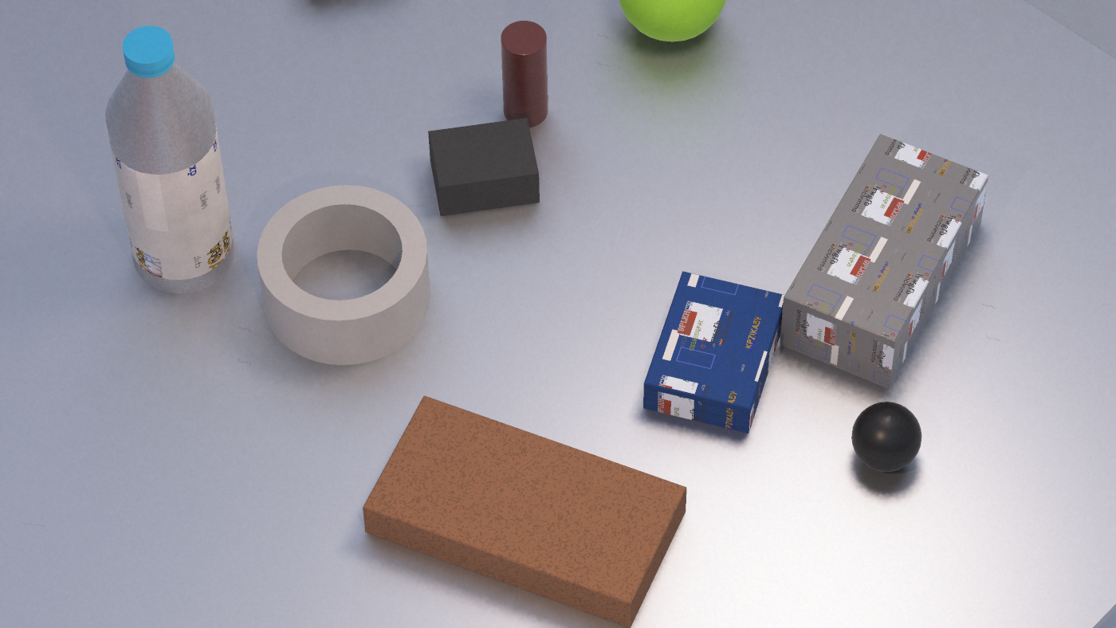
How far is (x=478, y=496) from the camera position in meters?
1.922

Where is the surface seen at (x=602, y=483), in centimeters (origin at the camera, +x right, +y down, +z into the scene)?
(2.7, 10.2, 192.7)

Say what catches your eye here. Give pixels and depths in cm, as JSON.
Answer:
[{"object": "ball", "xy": [886, 437], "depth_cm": 193.2}]

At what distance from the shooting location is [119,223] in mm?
2084

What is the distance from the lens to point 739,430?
1981 mm

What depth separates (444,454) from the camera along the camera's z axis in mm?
1940

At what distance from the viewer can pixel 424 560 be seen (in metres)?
1.930

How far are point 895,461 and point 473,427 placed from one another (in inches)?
10.16

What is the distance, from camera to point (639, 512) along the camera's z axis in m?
1.914

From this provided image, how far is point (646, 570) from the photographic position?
6.203 ft

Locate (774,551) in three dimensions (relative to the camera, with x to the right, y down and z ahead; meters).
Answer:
(0.131, 0.144, 1.931)

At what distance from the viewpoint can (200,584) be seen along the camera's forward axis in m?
1.922

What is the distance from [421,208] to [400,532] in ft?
0.854

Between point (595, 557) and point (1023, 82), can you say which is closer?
point (595, 557)

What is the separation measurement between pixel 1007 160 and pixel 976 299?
0.117m

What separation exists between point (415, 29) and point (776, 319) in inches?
14.05

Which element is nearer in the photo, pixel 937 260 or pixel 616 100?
pixel 937 260
